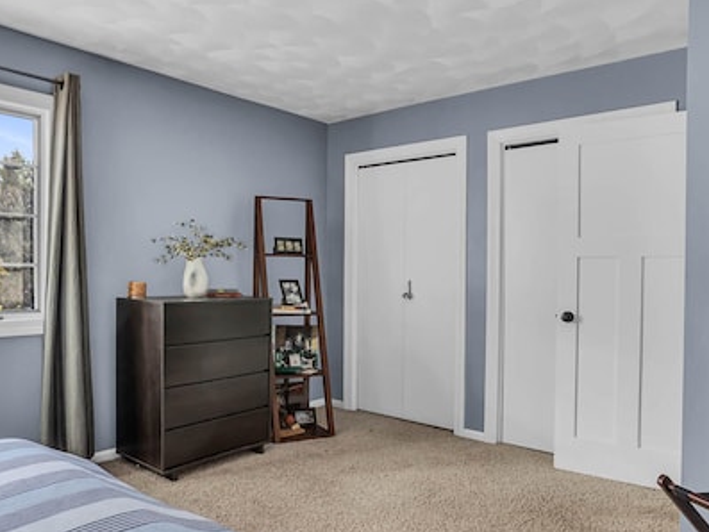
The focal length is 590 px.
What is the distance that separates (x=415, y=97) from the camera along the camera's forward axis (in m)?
4.40

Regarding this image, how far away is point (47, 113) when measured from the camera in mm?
3174

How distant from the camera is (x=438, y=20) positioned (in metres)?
3.11

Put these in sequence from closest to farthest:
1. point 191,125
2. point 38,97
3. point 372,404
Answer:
point 38,97 < point 191,125 < point 372,404

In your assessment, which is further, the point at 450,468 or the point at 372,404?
the point at 372,404

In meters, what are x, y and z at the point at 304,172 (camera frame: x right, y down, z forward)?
(-0.42, -0.76, 4.87)

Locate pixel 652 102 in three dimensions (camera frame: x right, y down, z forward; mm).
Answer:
(1678, -920, 3625)

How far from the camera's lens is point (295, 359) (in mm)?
4199

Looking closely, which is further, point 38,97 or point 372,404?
point 372,404

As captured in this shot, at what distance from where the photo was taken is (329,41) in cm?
334

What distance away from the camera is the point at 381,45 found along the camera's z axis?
3415mm

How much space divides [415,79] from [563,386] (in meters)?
2.13

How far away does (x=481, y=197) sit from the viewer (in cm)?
422

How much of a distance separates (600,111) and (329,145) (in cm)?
213

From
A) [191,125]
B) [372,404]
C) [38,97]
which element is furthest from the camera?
[372,404]

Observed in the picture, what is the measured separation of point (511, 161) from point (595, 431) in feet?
5.92

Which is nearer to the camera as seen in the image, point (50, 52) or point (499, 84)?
point (50, 52)

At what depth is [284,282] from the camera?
441 centimetres

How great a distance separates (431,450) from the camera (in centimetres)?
386

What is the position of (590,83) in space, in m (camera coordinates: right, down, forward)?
(1.41, -1.10, 3.84)

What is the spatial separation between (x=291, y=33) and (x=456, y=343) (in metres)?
2.36

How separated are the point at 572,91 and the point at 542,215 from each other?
77cm

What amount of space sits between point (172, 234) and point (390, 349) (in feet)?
6.36
